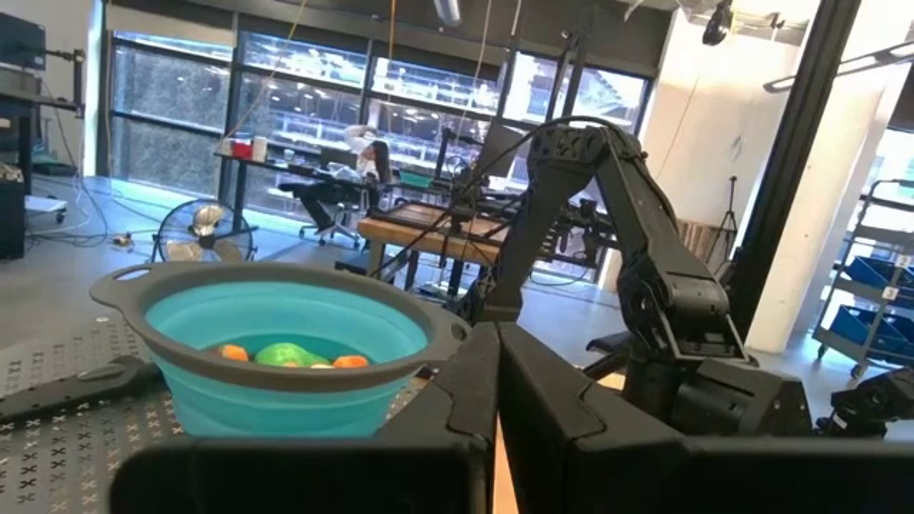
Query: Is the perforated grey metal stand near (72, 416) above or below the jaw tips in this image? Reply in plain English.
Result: The perforated grey metal stand near (72, 416) appears below the jaw tips in the image.
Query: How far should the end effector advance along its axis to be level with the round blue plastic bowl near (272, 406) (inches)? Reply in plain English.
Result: The forward distance from the fingertips along the gripper's axis to the round blue plastic bowl near (272, 406) is 4.2in.
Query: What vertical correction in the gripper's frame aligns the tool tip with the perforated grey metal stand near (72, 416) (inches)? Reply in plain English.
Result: The up/down offset of the perforated grey metal stand near (72, 416) from the tool axis, in gripper coordinates, is 5.1in down.
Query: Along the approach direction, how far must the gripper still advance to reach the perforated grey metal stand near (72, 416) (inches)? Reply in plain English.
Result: The axial distance from the jaws to the perforated grey metal stand near (72, 416) is 5.3in.
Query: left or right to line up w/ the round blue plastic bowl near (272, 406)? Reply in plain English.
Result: To reach the round blue plastic bowl near (272, 406), the hand has to go left.
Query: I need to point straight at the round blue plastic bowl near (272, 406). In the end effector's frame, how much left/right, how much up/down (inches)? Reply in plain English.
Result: In the tool frame, pointing the fingers straight at the round blue plastic bowl near (272, 406) calls for a shift of 4.4in to the left and 4.0in down.
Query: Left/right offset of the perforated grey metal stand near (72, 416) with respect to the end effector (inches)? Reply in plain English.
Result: Laterally, the perforated grey metal stand near (72, 416) lies away from the gripper tips by 9.8in to the left.
